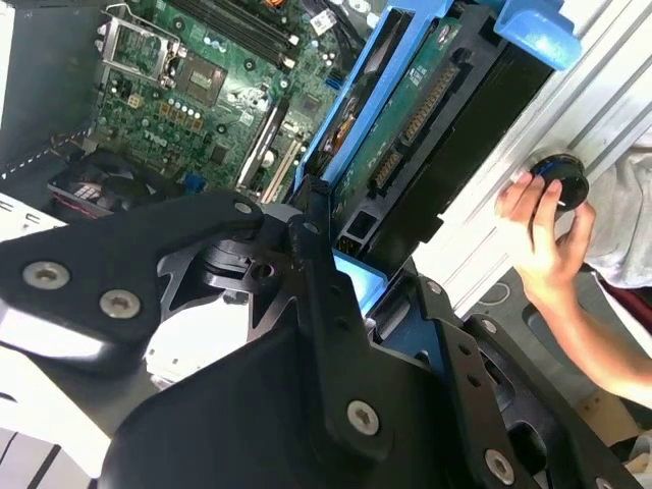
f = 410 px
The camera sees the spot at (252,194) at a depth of 48 centimeters.
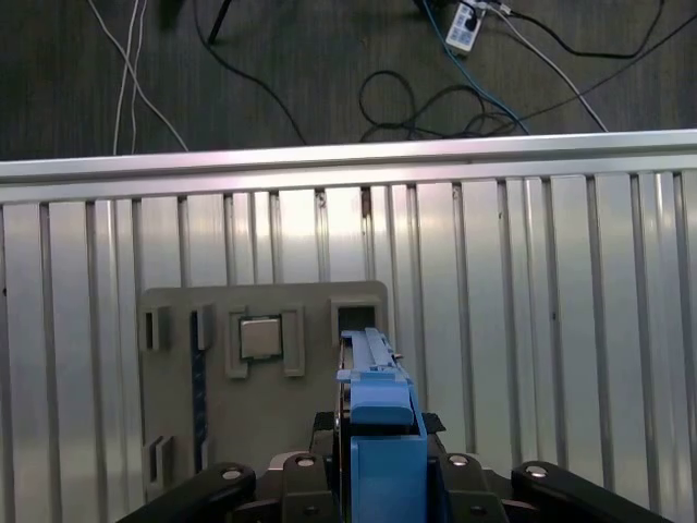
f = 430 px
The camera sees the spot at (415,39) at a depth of 123 centimeters.
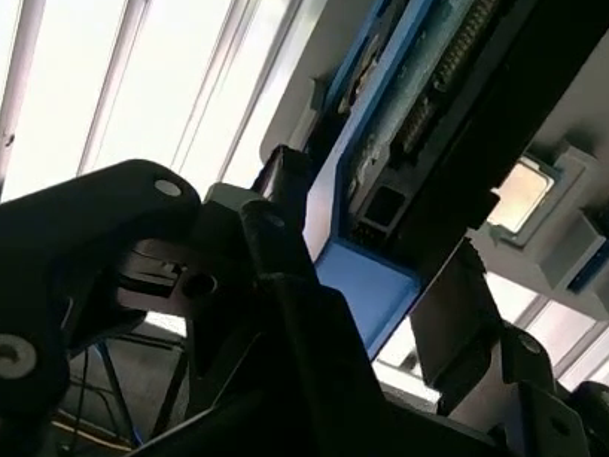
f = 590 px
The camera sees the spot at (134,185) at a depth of 10 centimeters.
